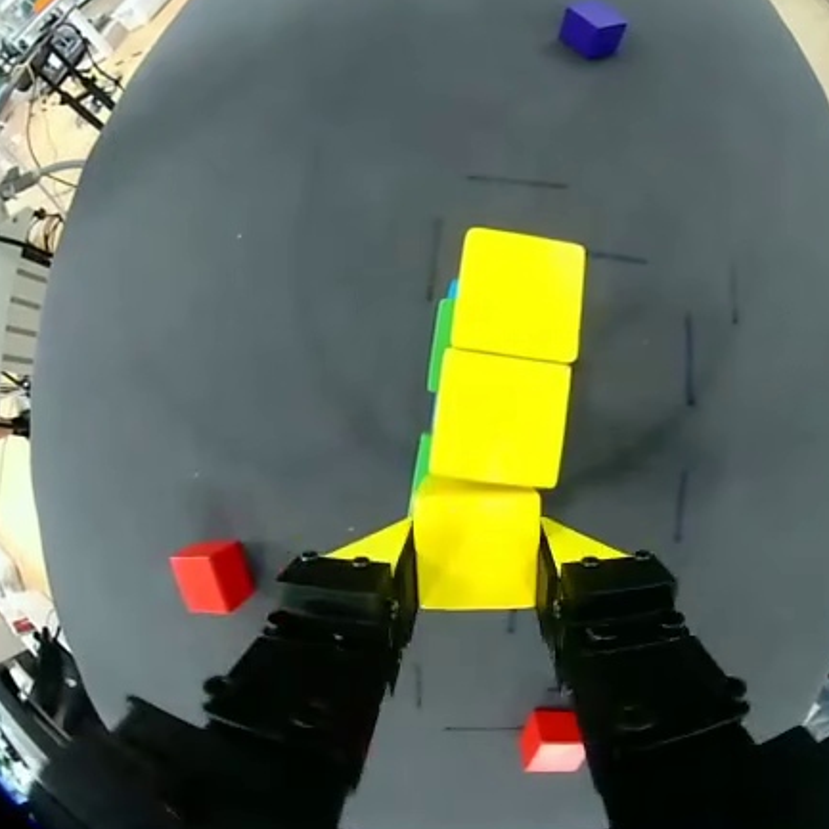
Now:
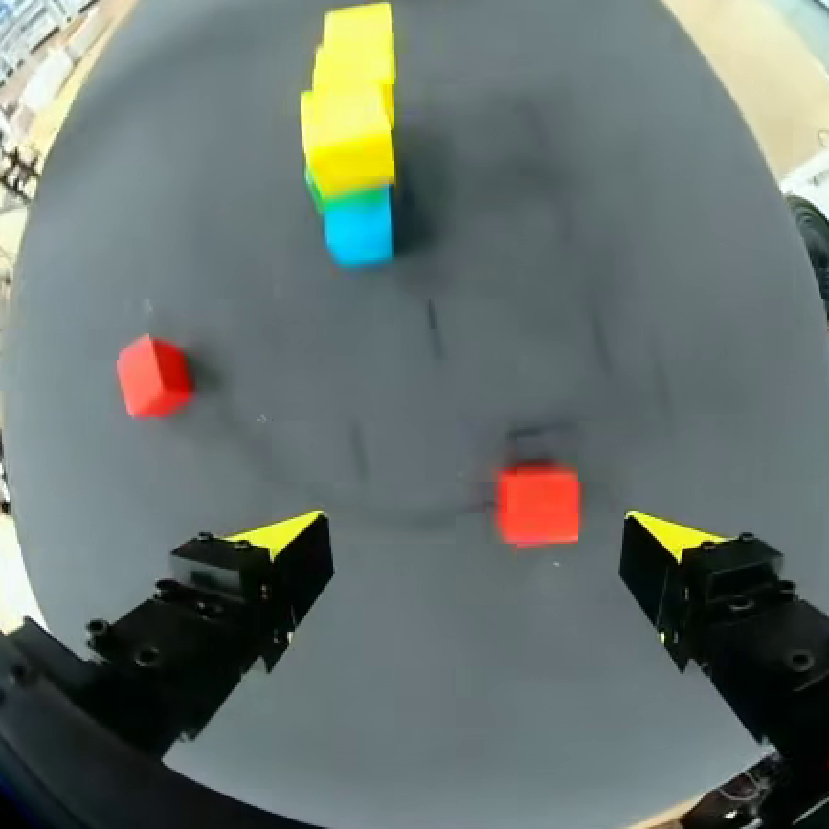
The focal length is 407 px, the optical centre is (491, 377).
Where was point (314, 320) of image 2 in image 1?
hidden
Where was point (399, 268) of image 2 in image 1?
hidden
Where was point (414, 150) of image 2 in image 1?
hidden
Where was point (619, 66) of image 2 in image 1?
[797, 259]
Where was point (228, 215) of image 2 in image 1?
[292, 398]
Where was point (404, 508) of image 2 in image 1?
[449, 719]
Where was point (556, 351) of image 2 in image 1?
hidden
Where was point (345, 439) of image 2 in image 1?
[408, 670]
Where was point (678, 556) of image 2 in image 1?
on the gripper
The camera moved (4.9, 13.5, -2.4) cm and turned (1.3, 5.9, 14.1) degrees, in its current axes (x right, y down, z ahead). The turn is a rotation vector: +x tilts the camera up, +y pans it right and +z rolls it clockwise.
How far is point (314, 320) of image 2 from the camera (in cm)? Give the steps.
Match in image 1: hidden, so can't triangulate
Depth ≈ 18.9 cm
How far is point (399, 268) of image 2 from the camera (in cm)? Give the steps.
Match in image 1: hidden, so can't triangulate
Depth ≈ 19.7 cm
